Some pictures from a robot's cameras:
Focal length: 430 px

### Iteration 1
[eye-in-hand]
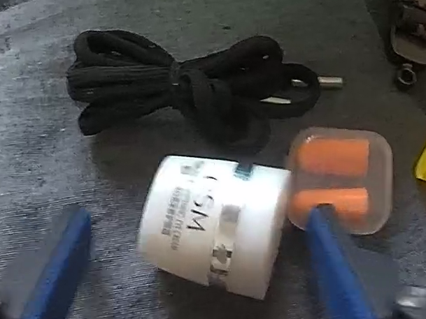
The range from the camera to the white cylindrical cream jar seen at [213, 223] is 10.4 cm.

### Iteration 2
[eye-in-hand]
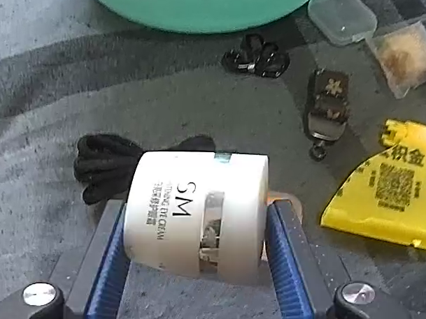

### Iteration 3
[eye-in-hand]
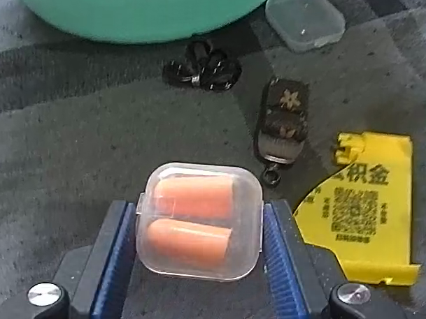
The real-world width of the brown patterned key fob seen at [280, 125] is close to 2.4 cm.
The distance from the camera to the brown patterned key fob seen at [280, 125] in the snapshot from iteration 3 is 20.1 cm.
